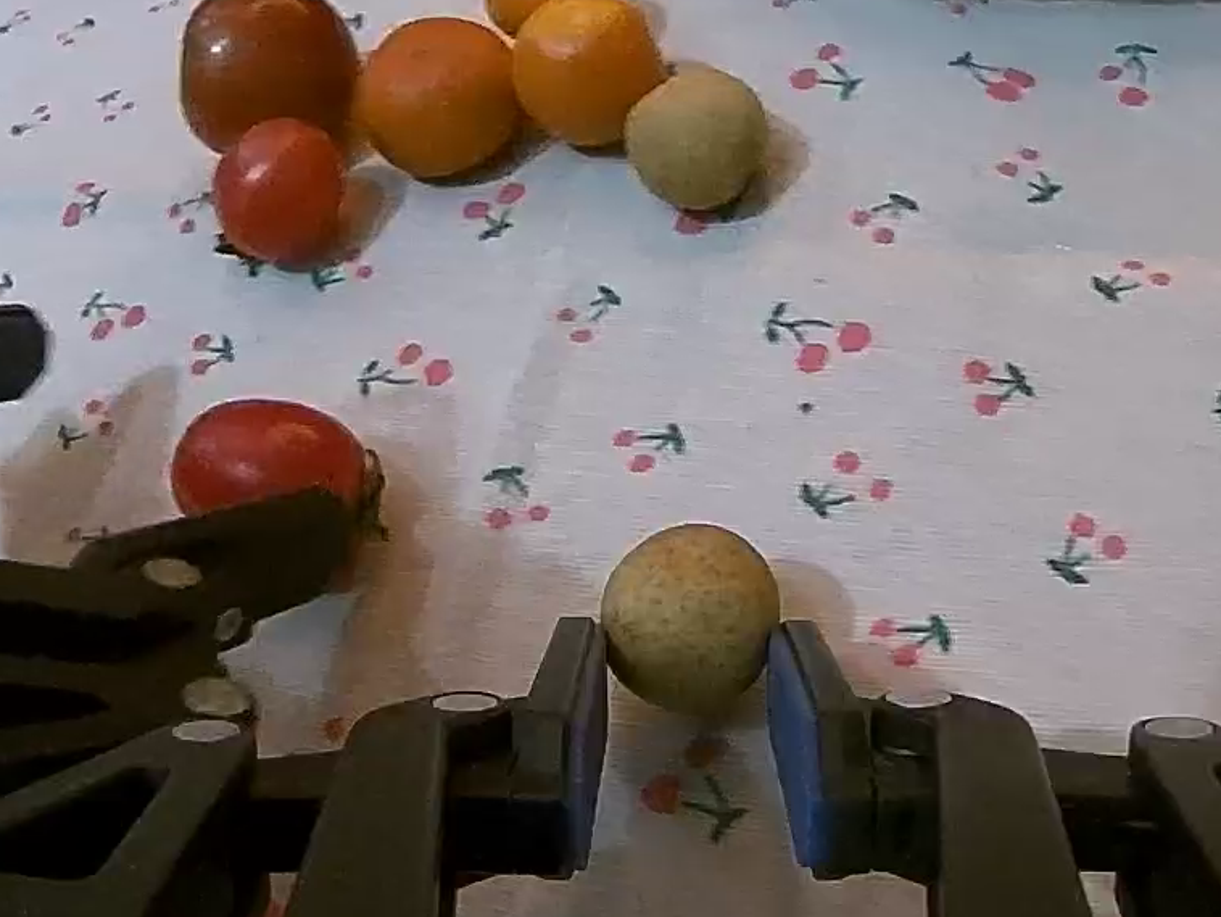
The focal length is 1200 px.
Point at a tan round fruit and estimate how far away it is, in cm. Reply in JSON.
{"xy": [691, 595], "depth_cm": 14.5}
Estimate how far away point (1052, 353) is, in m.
0.20
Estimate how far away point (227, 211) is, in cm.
23.2
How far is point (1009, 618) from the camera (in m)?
0.17
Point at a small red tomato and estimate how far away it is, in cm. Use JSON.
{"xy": [281, 181], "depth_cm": 22.9}
